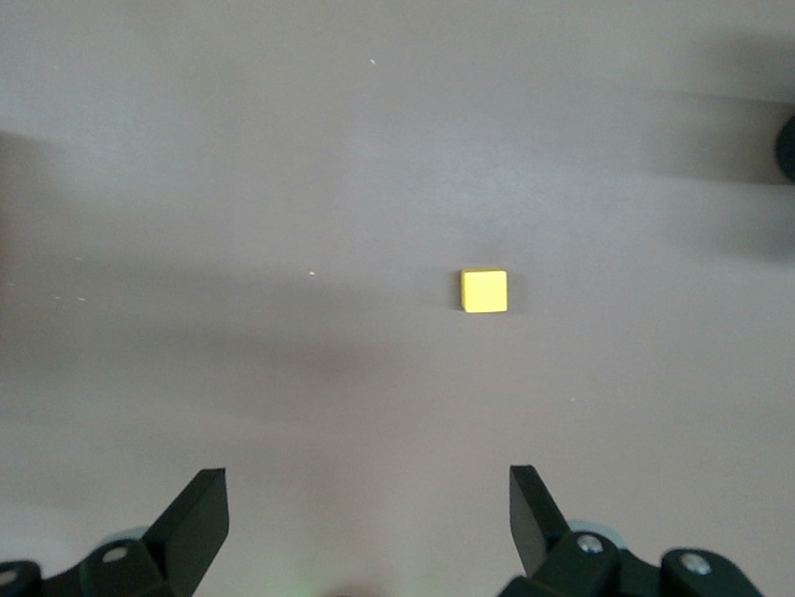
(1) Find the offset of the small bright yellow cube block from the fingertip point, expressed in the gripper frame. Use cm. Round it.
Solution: That's 12 centimeters to the right, 3 centimeters up and 42 centimeters forward.
